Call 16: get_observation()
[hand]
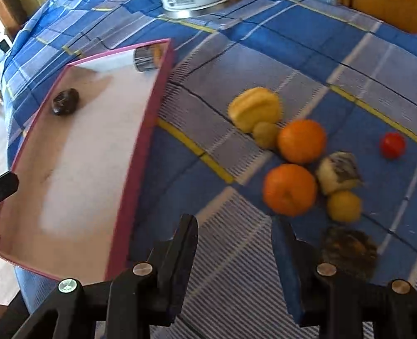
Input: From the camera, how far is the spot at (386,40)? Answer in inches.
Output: around 10.7 inches
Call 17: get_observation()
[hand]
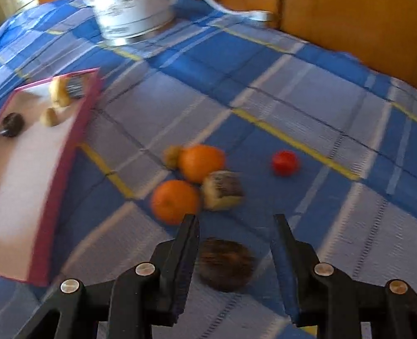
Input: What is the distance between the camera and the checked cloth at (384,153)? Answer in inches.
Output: around 9.8 inches
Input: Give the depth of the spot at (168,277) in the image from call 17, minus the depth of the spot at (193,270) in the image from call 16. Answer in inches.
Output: -4.3 inches
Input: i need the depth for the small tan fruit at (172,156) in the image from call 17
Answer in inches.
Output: around 9.9 inches
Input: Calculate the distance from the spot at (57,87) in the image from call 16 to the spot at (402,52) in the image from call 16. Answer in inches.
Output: around 20.3 inches
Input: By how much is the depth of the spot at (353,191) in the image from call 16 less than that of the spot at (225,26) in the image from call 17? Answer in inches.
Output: 9.0 inches
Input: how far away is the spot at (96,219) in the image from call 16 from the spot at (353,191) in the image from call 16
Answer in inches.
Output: around 9.3 inches
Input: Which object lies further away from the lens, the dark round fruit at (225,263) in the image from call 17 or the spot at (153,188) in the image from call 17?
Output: the spot at (153,188) in the image from call 17
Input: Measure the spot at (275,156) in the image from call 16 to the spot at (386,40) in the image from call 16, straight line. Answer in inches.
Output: around 10.6 inches
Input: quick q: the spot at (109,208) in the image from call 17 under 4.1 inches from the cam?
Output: no
